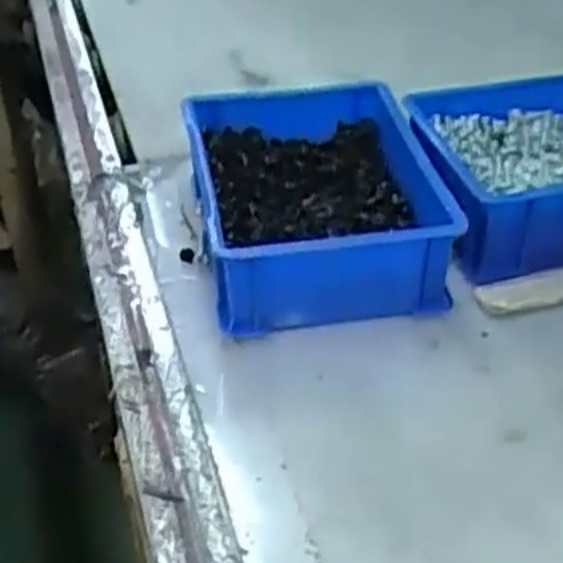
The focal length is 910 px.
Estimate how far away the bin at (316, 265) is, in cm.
59.7
